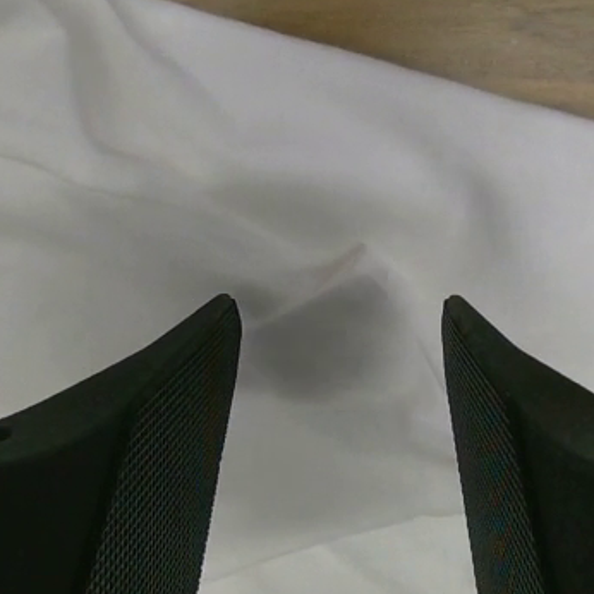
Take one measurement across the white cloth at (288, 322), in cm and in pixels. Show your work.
Actual size ≈ 14.5 cm
Opposite edges: (209, 549), (379, 65)
Apparent size = √((379 - 209)² + (549 - 65)²) = 513 px
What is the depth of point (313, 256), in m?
0.181
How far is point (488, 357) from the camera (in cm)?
10.4
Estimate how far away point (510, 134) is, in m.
0.181
